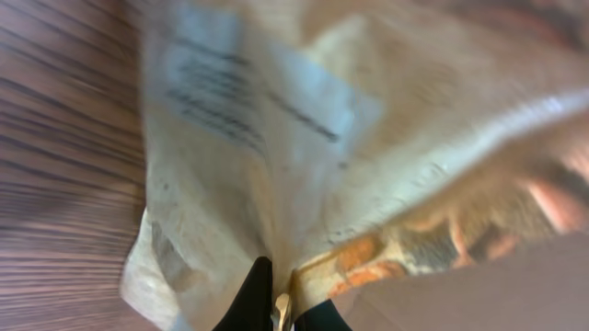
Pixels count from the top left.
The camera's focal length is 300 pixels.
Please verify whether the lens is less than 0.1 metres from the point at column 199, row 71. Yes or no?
No
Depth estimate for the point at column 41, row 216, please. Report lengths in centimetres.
In camera coordinates, the point at column 41, row 216 has a depth of 14.2 centimetres.
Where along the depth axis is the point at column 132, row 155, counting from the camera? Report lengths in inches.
The estimated depth of the point at column 132, row 155 from the camera is 6.4 inches.
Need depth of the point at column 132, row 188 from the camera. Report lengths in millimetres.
The distance from the camera to the point at column 132, row 188 is 170 millimetres.
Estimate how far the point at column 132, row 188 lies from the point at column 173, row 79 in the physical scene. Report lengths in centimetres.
distance from the point at column 173, row 79 to the point at column 132, row 188 is roughly 6.7 centimetres
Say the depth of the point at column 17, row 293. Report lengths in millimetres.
Seen from the camera, the point at column 17, row 293 lies at a depth of 149 millimetres.
